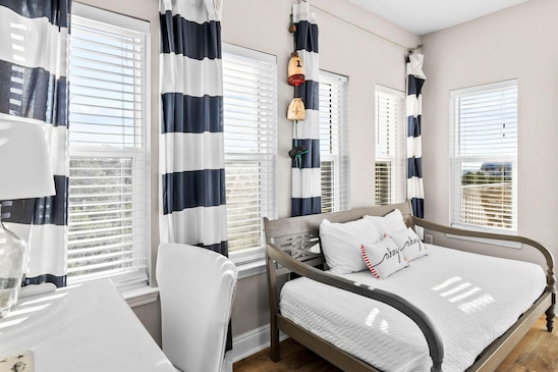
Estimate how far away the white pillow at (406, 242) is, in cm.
263.1
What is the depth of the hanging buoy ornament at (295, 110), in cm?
240.8
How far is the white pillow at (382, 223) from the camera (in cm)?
285.7
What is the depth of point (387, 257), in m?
2.273
